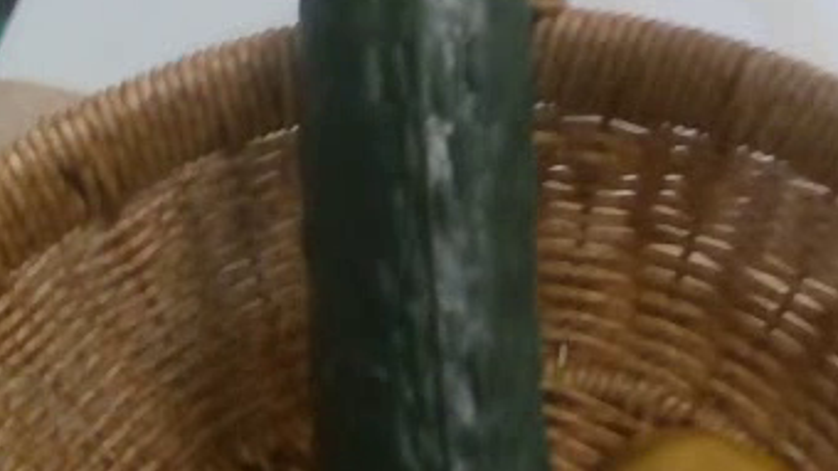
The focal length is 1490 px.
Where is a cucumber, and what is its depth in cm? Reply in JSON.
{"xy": [417, 151], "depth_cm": 23.6}
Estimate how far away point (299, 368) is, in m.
0.32
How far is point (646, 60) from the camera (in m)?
0.28
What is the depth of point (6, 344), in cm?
28.5
